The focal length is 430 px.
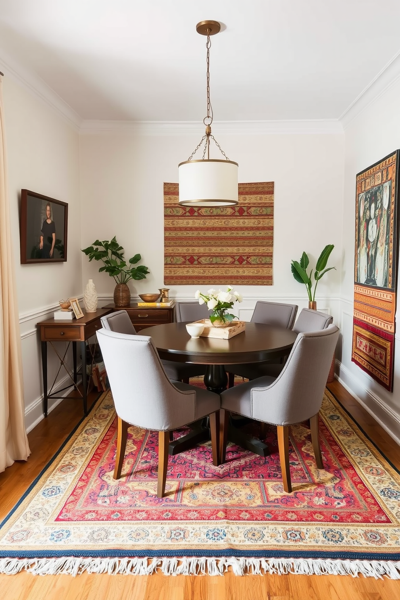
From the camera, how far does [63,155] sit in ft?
14.3

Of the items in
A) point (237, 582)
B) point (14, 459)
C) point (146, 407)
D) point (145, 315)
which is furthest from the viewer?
point (145, 315)

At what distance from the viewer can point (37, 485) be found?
8.55 feet

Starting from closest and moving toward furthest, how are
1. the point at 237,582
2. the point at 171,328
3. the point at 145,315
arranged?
the point at 237,582 < the point at 171,328 < the point at 145,315

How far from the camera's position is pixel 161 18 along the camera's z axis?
8.56ft

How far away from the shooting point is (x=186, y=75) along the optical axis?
11.4ft

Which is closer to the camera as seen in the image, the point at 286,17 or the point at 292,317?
the point at 286,17

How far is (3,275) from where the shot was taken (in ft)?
9.10

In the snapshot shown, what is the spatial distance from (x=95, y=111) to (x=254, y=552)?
4.15m

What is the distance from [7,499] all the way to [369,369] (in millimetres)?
2992

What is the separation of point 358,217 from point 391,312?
47.2 inches

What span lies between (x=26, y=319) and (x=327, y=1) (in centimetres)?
295

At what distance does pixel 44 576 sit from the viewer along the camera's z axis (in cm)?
190

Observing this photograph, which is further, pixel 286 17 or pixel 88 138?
pixel 88 138

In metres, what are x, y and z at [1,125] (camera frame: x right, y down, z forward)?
(-1.27, -1.12, 2.76)

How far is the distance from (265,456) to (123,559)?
1255 millimetres

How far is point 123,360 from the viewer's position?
238 cm

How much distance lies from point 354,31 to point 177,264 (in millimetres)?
2856

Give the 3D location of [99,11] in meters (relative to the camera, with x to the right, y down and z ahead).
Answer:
(-0.59, -1.70, 2.54)

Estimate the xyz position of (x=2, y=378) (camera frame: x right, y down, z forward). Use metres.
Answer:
(-1.25, 0.50, 2.73)

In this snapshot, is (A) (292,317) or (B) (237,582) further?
(A) (292,317)

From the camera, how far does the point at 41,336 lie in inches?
143

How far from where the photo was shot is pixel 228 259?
497cm
